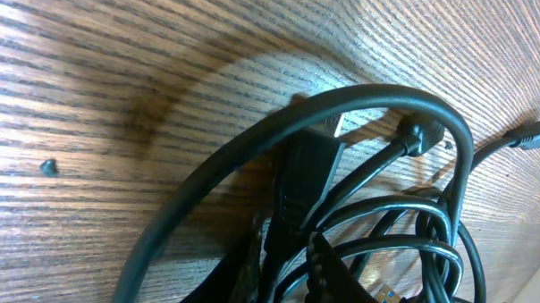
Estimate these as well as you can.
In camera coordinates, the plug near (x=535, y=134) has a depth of 17.5 cm.
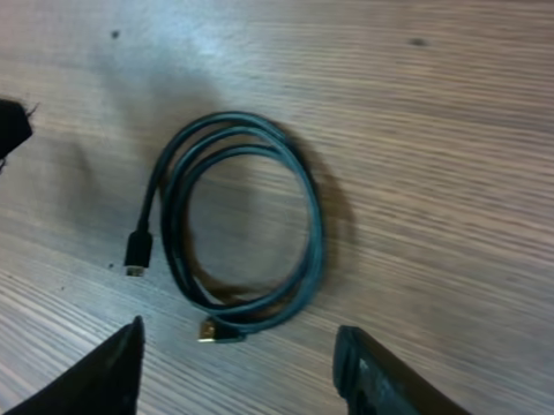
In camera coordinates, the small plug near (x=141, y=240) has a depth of 22.3 cm.
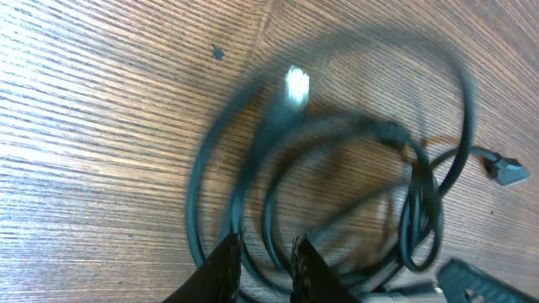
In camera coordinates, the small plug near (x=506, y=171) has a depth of 22.7 cm.
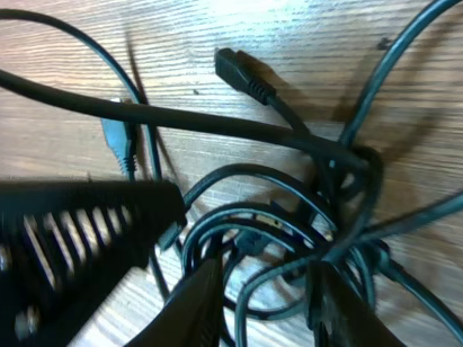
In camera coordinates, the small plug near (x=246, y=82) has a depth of 18.0 cm.
